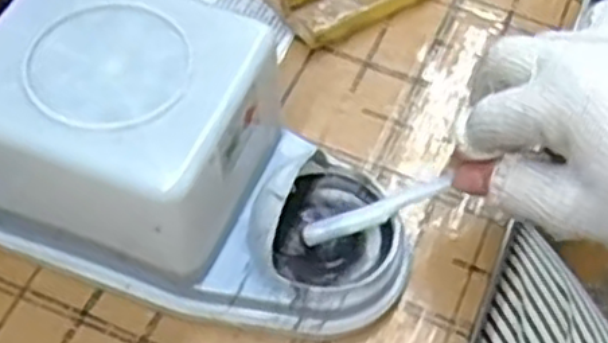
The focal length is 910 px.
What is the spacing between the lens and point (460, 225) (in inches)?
17.97

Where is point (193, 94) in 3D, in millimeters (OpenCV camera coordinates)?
(-44, -30, 364)

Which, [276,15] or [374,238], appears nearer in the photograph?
[374,238]

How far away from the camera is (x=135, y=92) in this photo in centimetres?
36.6

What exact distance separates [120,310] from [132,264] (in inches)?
1.20

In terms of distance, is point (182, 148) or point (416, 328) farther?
point (416, 328)

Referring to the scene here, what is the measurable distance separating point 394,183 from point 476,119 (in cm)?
9.5

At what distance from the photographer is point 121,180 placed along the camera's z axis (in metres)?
0.343

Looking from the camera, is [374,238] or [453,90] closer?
[374,238]

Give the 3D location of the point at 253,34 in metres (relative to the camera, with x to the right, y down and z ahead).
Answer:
(-0.021, -0.057, 0.378)

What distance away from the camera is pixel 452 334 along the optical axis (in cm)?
42.1

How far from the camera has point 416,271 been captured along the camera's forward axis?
439 mm

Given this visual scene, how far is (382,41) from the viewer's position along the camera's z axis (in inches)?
20.36

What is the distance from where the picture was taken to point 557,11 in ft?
1.767

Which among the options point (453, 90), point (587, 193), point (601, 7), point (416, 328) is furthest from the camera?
point (453, 90)

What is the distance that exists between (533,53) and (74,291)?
0.765 ft

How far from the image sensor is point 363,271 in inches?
16.03

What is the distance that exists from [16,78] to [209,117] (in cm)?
7.7

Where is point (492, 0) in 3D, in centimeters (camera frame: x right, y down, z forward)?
(11.4, -10.3, 53.8)

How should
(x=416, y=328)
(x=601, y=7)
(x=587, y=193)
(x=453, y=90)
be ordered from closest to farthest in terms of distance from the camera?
(x=587, y=193)
(x=601, y=7)
(x=416, y=328)
(x=453, y=90)

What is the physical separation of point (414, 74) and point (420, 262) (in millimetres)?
117

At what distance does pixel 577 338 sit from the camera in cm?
52.2

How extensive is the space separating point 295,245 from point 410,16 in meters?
0.179
